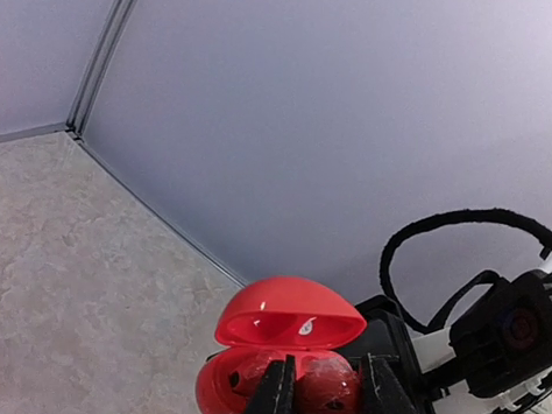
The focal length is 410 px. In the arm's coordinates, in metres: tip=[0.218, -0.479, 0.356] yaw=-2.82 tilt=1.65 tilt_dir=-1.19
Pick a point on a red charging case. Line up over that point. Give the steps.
Red charging case: at (280, 316)
Going straight down, the gripper lands at: (326, 374)
Gap right in the image ≈ -0.014 m
Gap up in the image ≈ 0.015 m
Image right, in the arm's axes = (cos(yaw), sin(yaw)) = (cos(-2.82), sin(-2.82)) = (-0.949, -0.316)
Image up, in the arm's axes = (-sin(yaw), cos(yaw)) = (0.316, -0.949)
Move = gap right · image right + gap up · image up = -0.014 · (-0.949, -0.316) + 0.015 · (0.316, -0.949) = (0.018, -0.010) m
Target = tip + move = (0.218, -0.479) + (0.018, -0.010) = (0.236, -0.489) m
Distance to move = √(0.018² + (-0.010)²) = 0.021 m
Lined up already (within 0.02 m)? 0.021 ≥ 0.02, so no
